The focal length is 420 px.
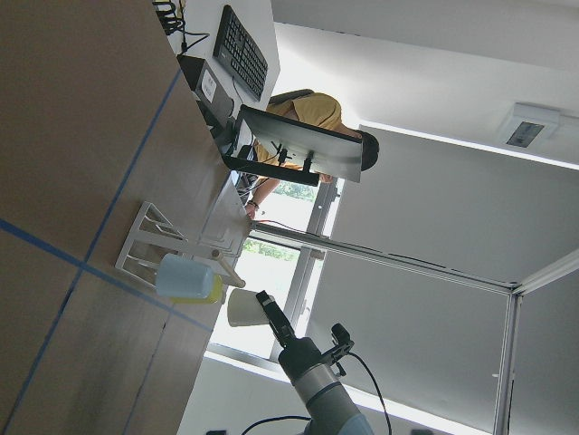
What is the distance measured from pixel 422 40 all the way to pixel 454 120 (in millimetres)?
681

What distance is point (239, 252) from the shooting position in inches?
57.93

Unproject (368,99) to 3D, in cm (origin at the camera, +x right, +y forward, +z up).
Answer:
(50.4, 269.5, 77.2)

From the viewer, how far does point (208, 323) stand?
132.7 centimetres

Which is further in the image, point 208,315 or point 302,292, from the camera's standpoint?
point 302,292

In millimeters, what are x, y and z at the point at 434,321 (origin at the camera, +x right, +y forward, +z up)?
(850, 2472, -595)

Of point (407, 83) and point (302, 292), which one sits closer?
point (407, 83)

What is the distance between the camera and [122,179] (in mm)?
699

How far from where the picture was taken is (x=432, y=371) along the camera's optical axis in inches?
94.33

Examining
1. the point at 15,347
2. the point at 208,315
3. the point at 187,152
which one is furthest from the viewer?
the point at 208,315

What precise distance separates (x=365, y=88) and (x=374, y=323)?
143.2cm

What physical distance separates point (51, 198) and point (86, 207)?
0.075 m

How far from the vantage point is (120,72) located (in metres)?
0.627

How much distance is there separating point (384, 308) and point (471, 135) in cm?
126.1

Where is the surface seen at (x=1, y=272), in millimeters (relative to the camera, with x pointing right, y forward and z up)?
(-347, 503, -63)

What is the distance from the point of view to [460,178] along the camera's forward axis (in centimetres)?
273.9

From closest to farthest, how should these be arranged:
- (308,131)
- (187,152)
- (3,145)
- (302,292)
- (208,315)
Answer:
(3,145) → (187,152) → (308,131) → (208,315) → (302,292)

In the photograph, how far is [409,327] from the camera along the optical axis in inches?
97.59

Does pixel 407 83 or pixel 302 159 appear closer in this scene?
pixel 302 159

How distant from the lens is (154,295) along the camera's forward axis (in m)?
0.917

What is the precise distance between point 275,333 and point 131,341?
0.315 meters

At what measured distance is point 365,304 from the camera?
2548 millimetres

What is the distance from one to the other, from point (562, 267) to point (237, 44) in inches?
42.15
